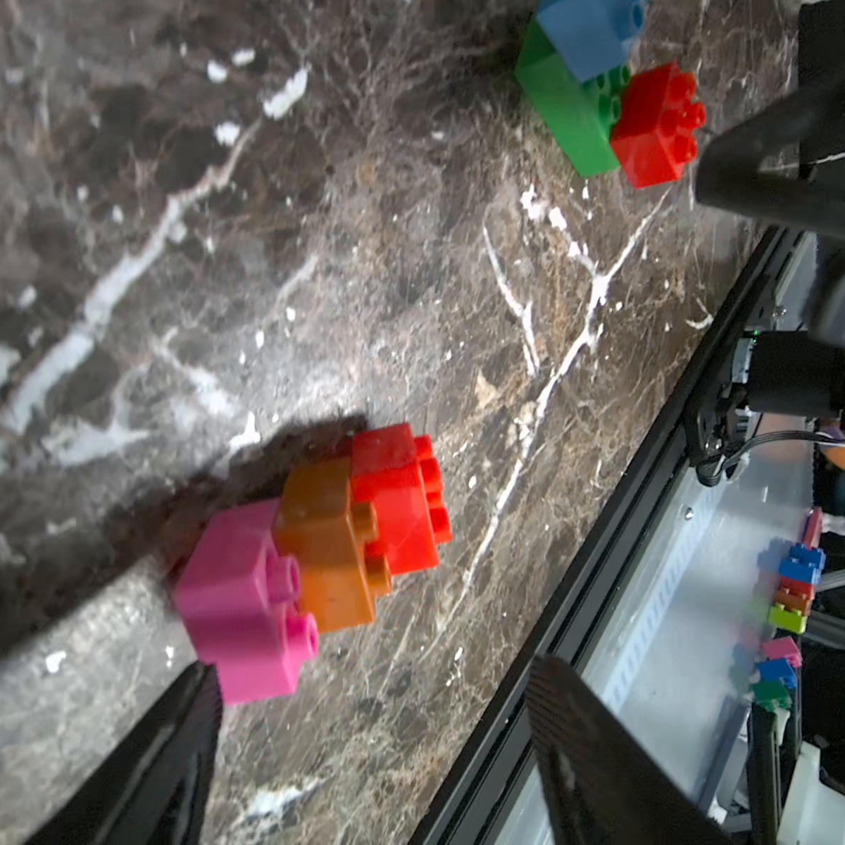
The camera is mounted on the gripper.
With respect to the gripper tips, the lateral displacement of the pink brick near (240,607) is 28 millimeters to the left.
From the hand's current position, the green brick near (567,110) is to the right.
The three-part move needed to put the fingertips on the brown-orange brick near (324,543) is 11 millimeters to the left, 8 millimeters up and 28 millimeters forward.
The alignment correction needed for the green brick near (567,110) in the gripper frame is 84 millimeters to the right and 103 millimeters up.
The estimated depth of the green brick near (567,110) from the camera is 197 millimeters.
